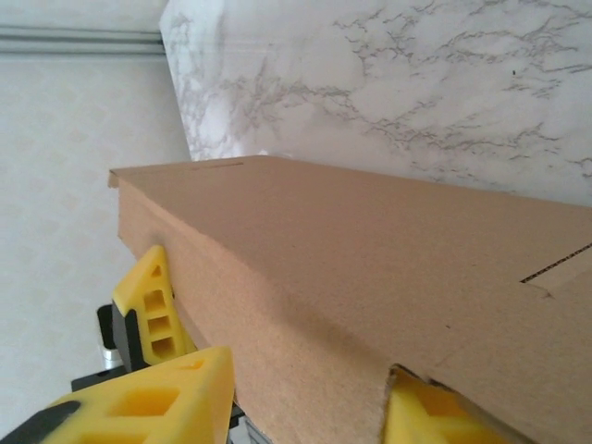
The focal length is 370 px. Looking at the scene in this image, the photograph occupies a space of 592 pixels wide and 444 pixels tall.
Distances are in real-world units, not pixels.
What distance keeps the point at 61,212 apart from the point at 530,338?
64.5 centimetres

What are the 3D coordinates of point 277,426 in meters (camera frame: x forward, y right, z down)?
(0.106, -0.005, 0.059)

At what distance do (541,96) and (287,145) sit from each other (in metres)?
0.235

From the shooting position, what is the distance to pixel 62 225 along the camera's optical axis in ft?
1.852

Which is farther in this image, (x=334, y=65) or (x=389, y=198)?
(x=334, y=65)

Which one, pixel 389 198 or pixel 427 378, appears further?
pixel 389 198

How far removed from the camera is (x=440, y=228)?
0.470 feet

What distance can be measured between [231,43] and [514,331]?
426 millimetres

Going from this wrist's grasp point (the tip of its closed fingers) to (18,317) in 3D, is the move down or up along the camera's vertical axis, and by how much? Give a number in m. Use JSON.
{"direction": "down", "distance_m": 0.099}

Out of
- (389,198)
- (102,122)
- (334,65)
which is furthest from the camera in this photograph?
(102,122)

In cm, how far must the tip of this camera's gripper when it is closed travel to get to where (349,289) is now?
2.3

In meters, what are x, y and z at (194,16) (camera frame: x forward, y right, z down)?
(0.474, -0.133, -0.274)

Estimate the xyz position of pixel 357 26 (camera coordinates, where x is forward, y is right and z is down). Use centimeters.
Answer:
(26.1, 4.5, -14.4)

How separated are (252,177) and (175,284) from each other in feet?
0.329

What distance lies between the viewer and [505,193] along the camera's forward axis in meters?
0.204

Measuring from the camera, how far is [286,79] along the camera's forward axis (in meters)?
0.346

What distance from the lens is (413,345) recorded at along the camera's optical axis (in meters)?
0.073

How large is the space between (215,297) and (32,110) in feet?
1.961

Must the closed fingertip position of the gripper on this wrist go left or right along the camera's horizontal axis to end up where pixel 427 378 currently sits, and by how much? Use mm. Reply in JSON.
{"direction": "right", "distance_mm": 23}

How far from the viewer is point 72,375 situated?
21.97 inches

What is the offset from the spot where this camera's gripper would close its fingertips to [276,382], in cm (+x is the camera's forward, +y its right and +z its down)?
(0.9, -0.6, 0.8)

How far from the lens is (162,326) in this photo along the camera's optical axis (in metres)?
0.179

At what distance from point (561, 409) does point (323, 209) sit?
0.124m

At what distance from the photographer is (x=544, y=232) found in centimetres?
13.7

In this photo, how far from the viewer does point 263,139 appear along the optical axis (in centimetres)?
40.8

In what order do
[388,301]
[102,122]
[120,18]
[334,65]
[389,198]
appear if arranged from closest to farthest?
1. [388,301]
2. [389,198]
3. [334,65]
4. [120,18]
5. [102,122]
